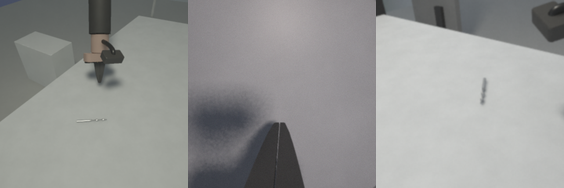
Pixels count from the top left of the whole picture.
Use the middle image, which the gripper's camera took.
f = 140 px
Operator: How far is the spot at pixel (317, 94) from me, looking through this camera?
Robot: 15.8 centimetres
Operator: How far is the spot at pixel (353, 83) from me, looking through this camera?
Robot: 16.3 centimetres
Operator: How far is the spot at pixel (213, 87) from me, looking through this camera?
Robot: 13.9 centimetres
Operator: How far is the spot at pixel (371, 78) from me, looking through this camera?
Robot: 16.6 centimetres
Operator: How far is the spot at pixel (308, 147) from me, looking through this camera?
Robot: 17.0 centimetres
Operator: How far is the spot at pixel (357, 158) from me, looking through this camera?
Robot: 18.6 centimetres
